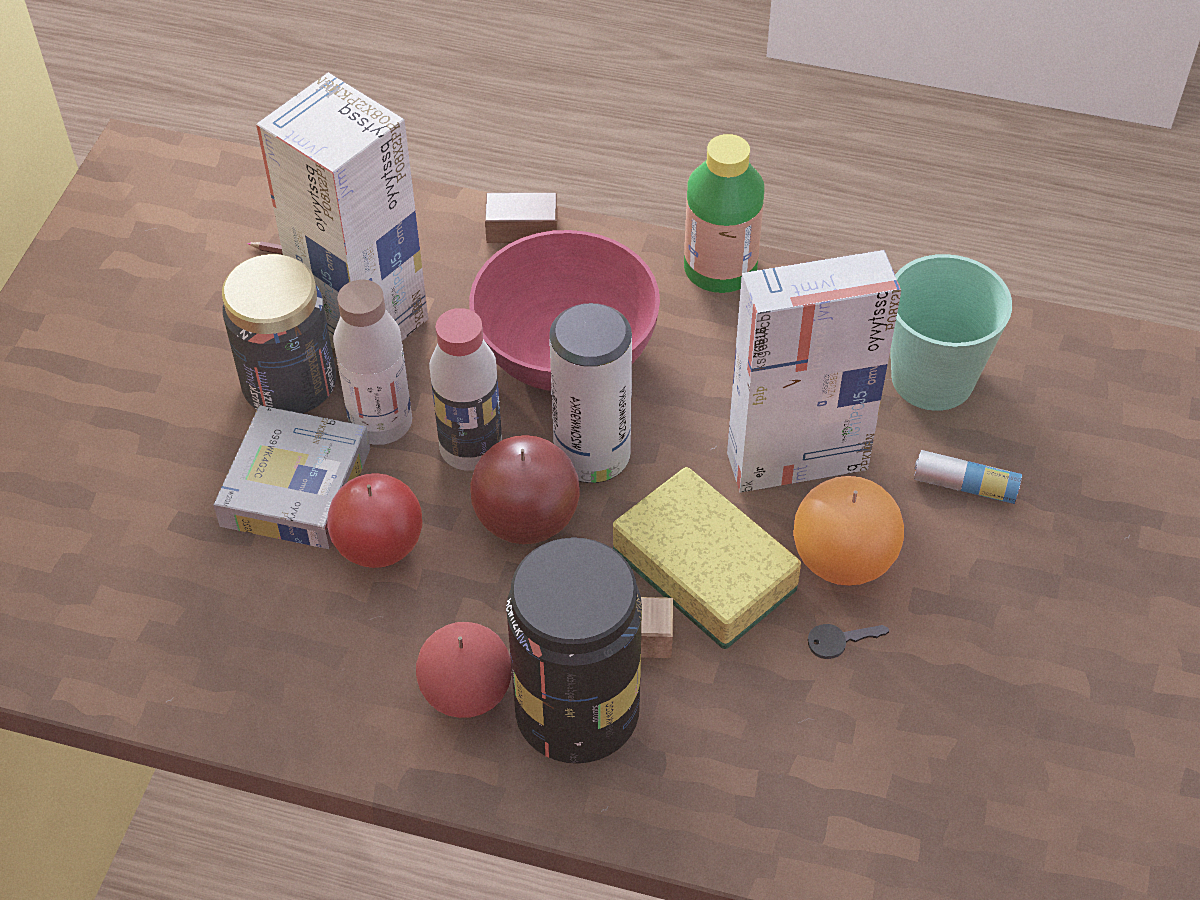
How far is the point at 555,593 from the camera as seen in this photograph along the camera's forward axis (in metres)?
1.040

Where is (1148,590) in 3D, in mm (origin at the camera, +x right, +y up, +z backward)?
(362, -93, -1209)

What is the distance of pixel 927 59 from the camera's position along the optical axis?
2.676m

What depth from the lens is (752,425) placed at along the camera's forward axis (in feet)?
3.937

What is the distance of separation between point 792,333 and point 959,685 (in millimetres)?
250

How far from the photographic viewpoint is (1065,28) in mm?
2569

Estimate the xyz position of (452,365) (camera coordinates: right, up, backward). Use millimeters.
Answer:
(-96, 55, -1192)

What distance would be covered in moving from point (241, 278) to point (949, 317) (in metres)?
0.498

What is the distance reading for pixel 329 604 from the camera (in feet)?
3.957

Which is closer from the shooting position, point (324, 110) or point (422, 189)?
point (324, 110)

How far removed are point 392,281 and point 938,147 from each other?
60.01 inches

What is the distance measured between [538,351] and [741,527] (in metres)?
0.226

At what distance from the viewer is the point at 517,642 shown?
41.23 inches

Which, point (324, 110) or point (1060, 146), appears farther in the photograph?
point (1060, 146)

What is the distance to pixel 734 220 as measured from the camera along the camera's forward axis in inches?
51.59

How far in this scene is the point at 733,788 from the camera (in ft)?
3.687

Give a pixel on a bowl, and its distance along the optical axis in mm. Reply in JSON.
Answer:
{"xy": [552, 286], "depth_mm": 1352}

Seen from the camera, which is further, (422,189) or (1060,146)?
(1060,146)
